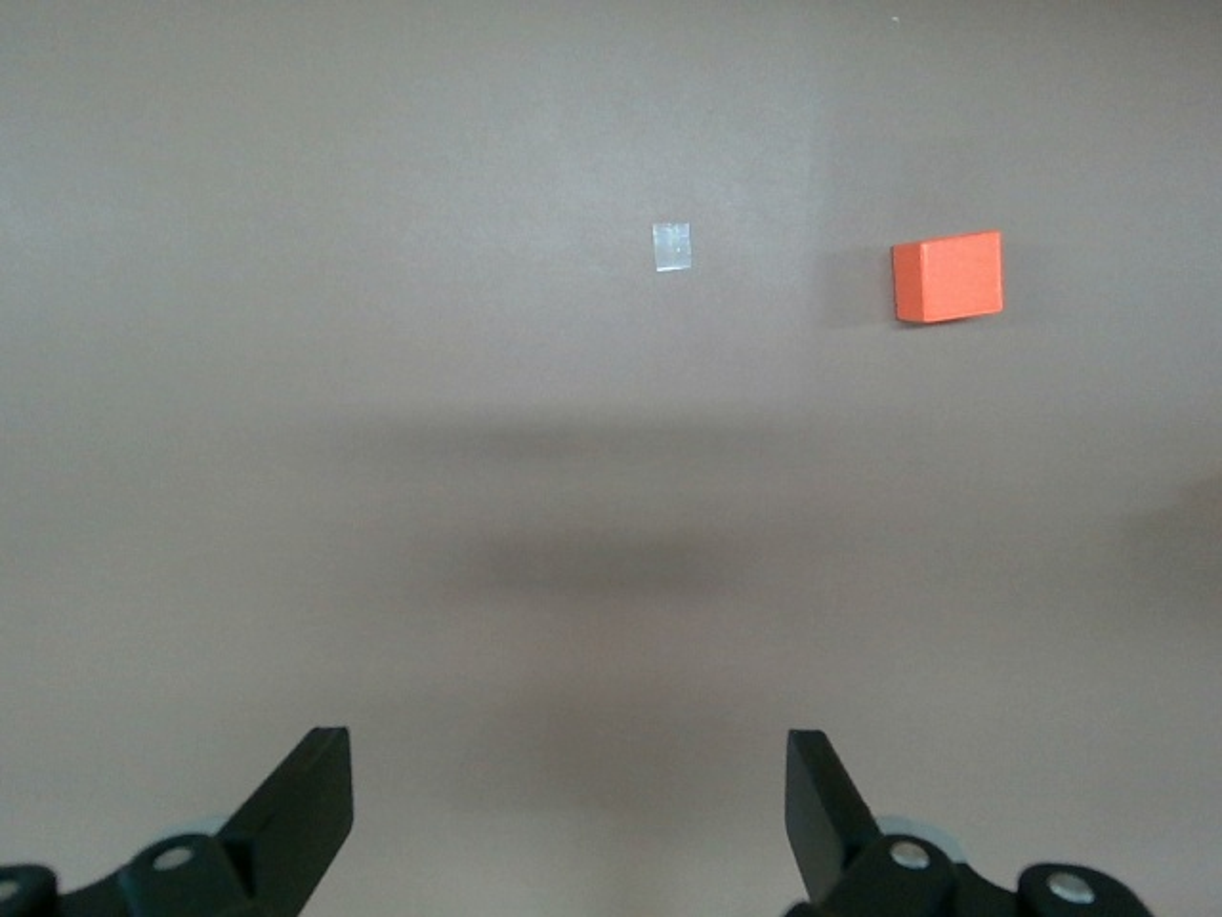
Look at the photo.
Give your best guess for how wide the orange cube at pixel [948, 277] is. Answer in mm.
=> The true width of the orange cube at pixel [948, 277] is 64 millimetres.
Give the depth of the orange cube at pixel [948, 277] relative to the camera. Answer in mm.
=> Along the camera's viewing axis, the orange cube at pixel [948, 277] is 450 millimetres out.
